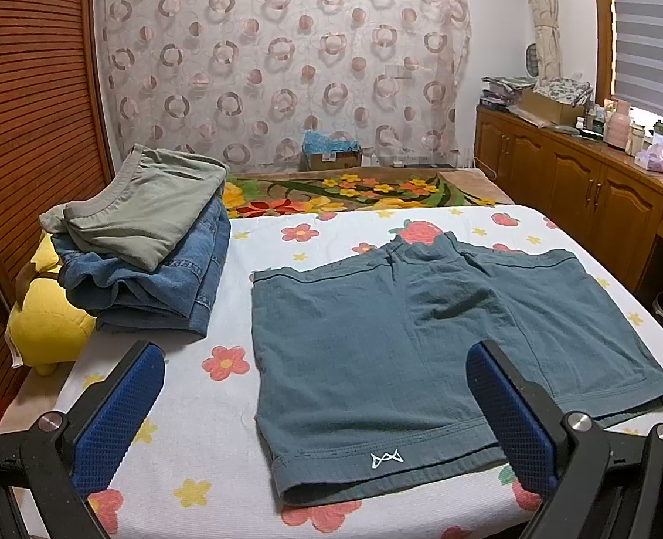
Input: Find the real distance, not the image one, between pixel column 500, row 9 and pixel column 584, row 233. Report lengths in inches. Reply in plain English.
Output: About 60.5 inches apart.
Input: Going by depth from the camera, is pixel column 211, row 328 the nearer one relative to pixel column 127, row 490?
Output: No
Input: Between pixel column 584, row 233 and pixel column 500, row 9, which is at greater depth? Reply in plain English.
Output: Pixel column 500, row 9, it's more distant.
